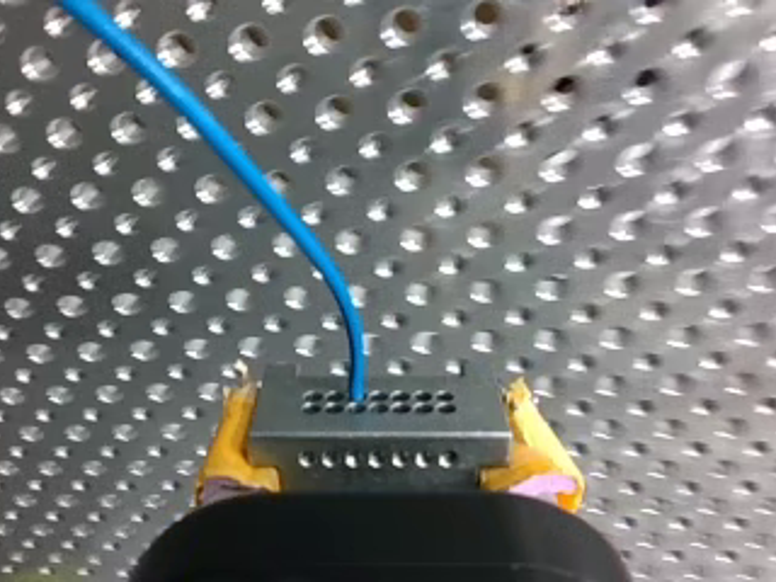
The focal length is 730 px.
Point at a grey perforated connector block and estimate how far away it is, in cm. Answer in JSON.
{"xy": [411, 440], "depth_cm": 11.3}
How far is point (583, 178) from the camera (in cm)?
20.2
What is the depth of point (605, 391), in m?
0.25
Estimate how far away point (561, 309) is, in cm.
22.8
